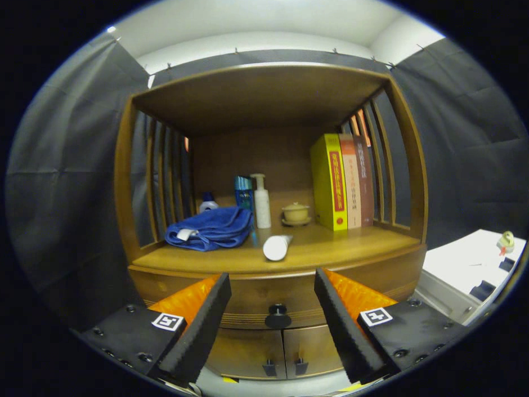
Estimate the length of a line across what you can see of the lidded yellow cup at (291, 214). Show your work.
True size: about 8.2 cm
Edge pixels: (281, 214), (309, 214)
Apparent size = 309 - 281 = 28 px
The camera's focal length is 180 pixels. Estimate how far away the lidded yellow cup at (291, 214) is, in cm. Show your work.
Depth = focal length * true size / apparent size = 180 * 8.2 / 28 = 52.7 cm
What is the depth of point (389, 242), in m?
0.284
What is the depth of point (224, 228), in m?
0.370
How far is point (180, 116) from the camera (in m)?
0.397
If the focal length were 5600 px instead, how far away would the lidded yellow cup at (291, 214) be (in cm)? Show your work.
Depth = focal length * true size / apparent size = 5600 * 8.2 / 28 = 1640.0 cm
